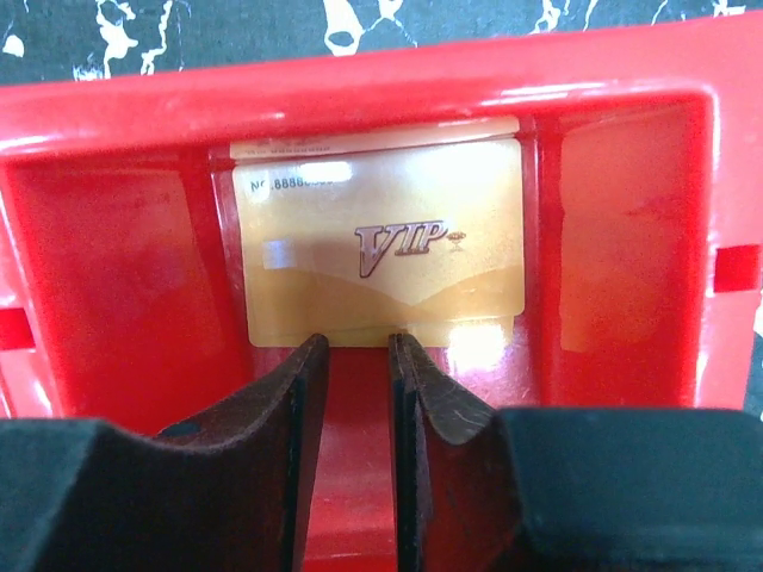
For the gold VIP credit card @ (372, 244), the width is 5.4 cm.
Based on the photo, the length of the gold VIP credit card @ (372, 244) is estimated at 8.4 cm.
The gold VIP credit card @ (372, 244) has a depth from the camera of 13.9 cm.
